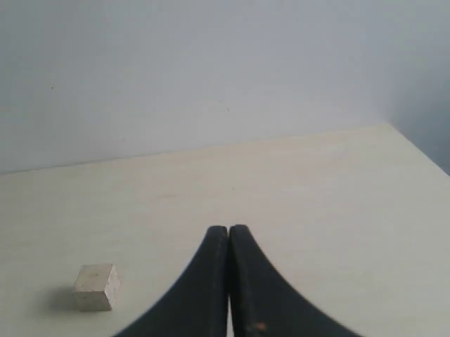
(1) Sideways and up-down adjustment to point the claw at the small cube at (97, 283)?
Options: right 5.7 inches / down 8.1 inches | left 5.7 inches / down 8.1 inches | left 5.7 inches / up 8.1 inches | right 5.7 inches / up 8.1 inches
Solution: left 5.7 inches / down 8.1 inches
(2) What is the forward (approach-axis) distance from the jaw tips to the small cube at (97, 283)?
Options: 5.7 inches | 3.7 inches | 2.4 inches | 8.9 inches
Solution: 8.9 inches
